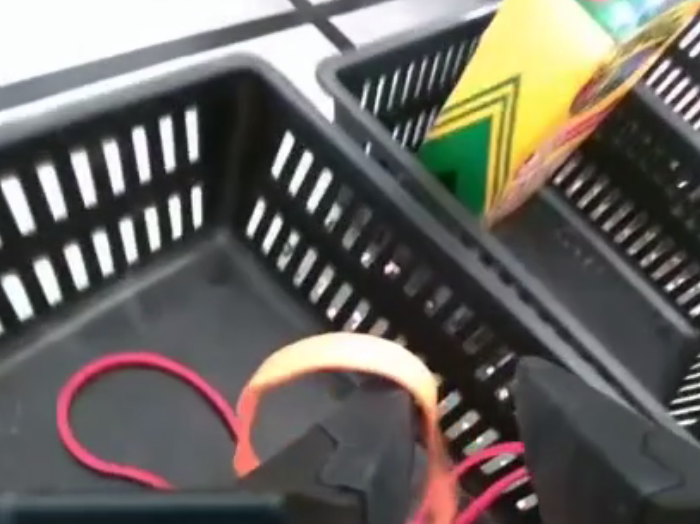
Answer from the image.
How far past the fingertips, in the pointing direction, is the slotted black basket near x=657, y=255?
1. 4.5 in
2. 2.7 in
1. 4.5 in
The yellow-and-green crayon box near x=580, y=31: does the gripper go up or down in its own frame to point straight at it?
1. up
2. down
1. up
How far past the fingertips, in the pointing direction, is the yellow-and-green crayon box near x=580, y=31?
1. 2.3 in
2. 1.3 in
2. 1.3 in
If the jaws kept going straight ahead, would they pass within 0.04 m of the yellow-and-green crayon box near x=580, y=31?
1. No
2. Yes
1. No
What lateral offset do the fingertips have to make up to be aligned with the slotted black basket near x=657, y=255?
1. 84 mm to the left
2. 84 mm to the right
2. 84 mm to the right
